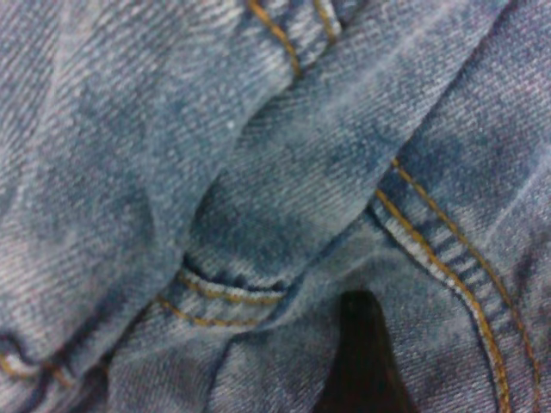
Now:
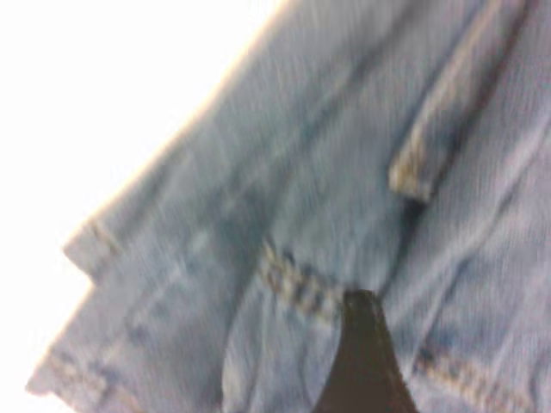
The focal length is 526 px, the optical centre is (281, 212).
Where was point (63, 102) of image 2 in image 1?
out of view
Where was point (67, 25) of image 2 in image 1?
out of view
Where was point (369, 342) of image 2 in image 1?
on the gripper
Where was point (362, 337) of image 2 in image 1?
on the gripper
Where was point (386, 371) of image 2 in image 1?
on the gripper
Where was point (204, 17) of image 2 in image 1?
out of view
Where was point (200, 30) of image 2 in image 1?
out of view
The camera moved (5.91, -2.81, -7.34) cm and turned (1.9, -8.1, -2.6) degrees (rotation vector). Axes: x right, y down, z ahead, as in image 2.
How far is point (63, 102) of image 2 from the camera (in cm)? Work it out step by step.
Match in image 1: out of view, so can't triangulate
Depth by eye ≈ 18.7 cm
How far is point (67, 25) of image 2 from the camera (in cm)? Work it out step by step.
Match in image 1: out of view, so can't triangulate
Depth by eye ≈ 17.8 cm
